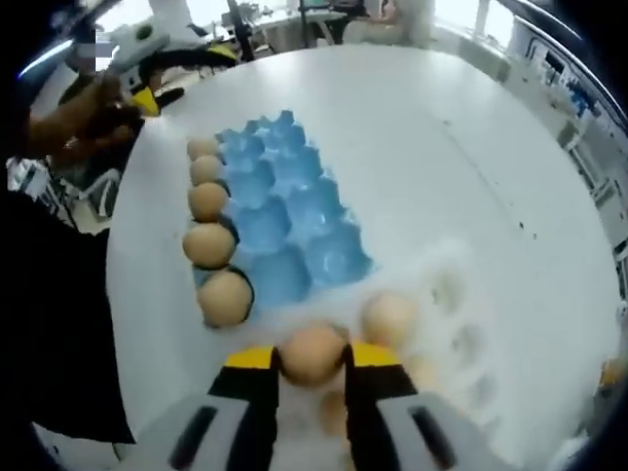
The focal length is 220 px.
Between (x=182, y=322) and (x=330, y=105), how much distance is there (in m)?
0.355

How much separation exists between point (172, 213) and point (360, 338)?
255mm

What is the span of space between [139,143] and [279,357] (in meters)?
0.539

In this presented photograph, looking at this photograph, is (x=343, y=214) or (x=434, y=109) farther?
(x=434, y=109)

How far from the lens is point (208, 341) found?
140 mm

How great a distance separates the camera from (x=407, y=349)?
12.6 centimetres

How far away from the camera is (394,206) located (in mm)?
209

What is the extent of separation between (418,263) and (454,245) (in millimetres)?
44

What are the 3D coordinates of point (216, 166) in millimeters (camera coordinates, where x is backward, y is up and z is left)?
(-200, 73, 101)

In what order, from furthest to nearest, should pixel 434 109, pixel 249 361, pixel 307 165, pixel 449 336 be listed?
pixel 434 109 → pixel 307 165 → pixel 449 336 → pixel 249 361

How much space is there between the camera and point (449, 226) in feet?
0.640

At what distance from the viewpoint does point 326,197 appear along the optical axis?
193 mm

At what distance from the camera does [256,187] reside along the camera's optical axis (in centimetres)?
20.2

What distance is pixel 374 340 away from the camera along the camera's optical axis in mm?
130

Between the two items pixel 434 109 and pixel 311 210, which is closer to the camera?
pixel 311 210

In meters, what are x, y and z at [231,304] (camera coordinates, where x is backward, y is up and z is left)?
(-0.140, -0.049, 0.058)

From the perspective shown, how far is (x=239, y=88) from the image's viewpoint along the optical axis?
0.371 meters
